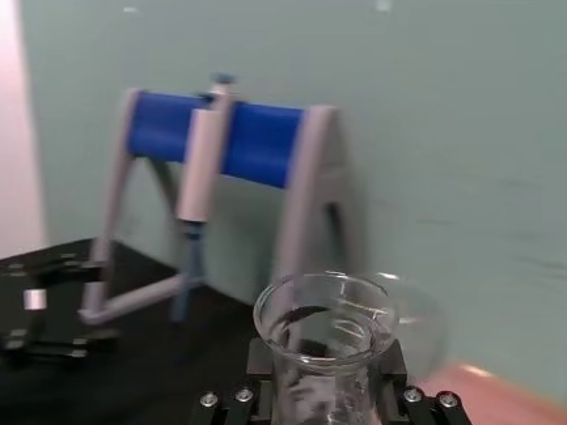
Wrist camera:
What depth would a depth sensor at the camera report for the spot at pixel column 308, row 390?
144 mm

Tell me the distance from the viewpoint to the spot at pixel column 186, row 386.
509 mm

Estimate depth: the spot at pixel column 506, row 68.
390 mm

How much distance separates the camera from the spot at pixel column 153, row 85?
732 mm

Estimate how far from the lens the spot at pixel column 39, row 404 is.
480 mm

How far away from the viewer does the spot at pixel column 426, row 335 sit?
421 mm

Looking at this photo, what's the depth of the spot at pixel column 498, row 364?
450 mm

